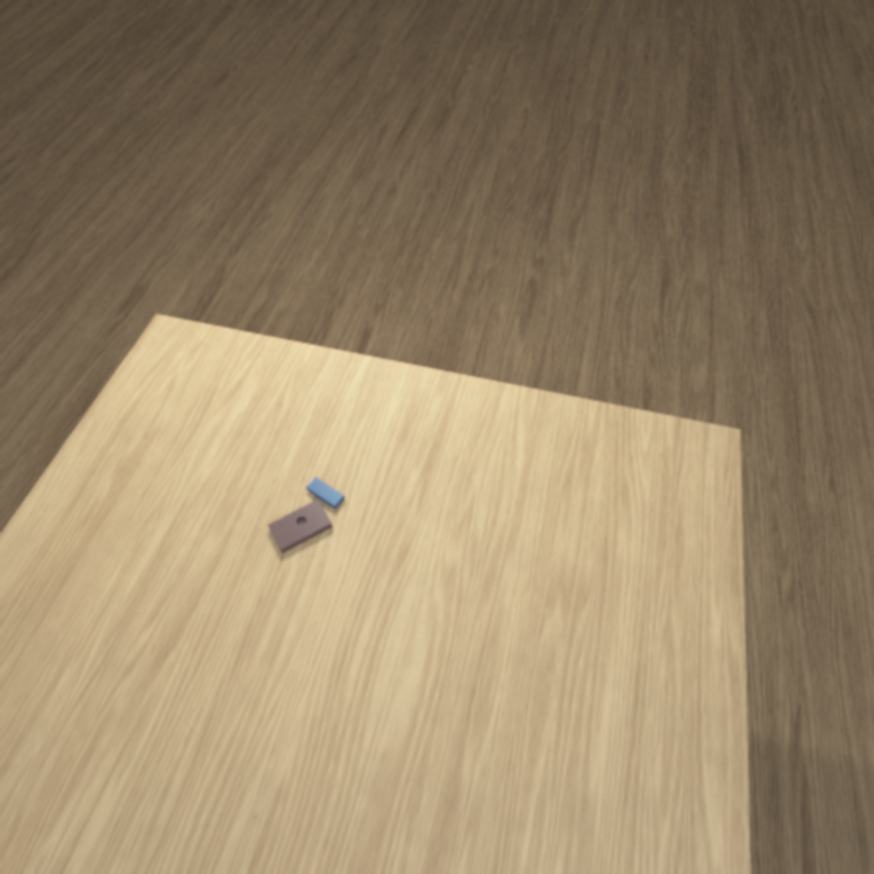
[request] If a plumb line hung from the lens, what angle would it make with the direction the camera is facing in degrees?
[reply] 33°
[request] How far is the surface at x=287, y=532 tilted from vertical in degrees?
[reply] 89°
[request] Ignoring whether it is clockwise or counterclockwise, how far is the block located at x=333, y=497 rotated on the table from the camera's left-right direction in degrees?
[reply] 35°
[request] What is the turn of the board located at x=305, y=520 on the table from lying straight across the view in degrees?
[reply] 31°
